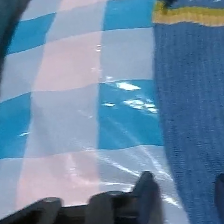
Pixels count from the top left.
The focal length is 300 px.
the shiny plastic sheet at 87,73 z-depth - 23.2 cm.
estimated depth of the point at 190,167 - 16.3 cm.
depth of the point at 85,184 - 18.0 cm.
